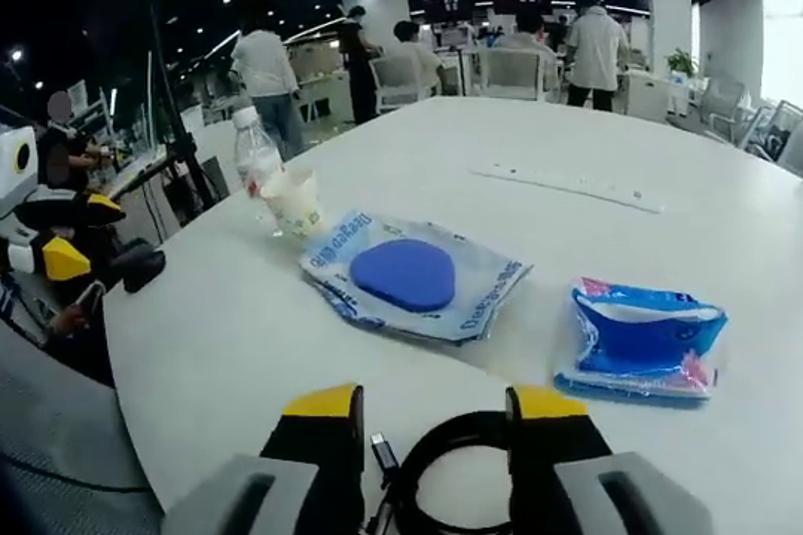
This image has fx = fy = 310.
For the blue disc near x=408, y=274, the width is 98 millimetres.
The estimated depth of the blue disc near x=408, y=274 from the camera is 283 millimetres.
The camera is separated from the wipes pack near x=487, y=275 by 273 millimetres.
